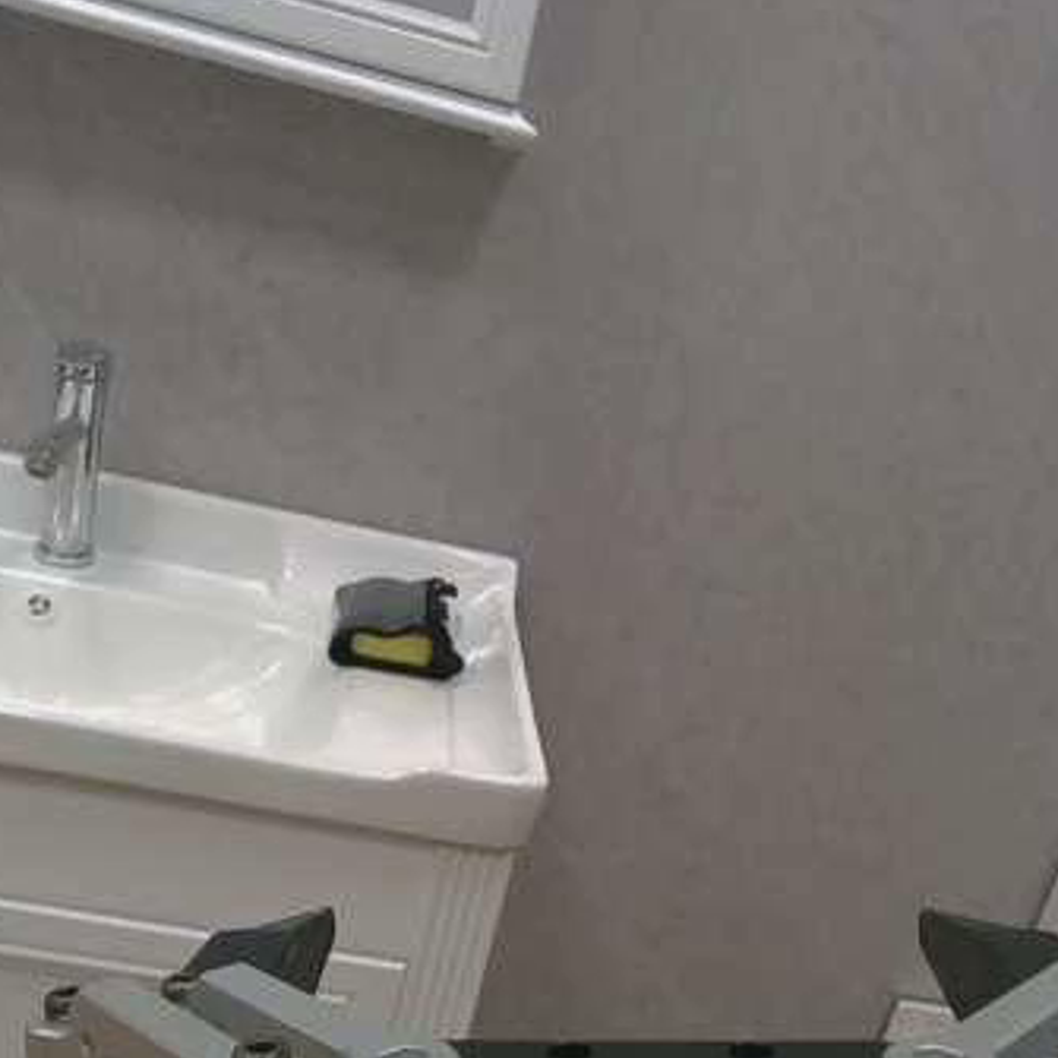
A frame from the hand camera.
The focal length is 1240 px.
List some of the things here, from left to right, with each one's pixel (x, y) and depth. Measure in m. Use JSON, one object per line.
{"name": "silver faucet", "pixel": [67, 453], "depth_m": 0.992}
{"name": "black and yellow cloth", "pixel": [380, 623], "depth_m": 0.956}

